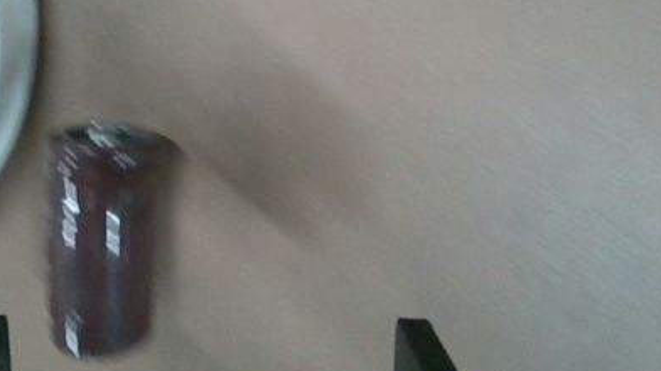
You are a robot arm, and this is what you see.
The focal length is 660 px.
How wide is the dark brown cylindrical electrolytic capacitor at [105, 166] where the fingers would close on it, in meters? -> 0.028 m wide.
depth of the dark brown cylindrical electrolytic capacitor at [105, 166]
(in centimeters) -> Roughly 16.8 cm from the viewpoint.
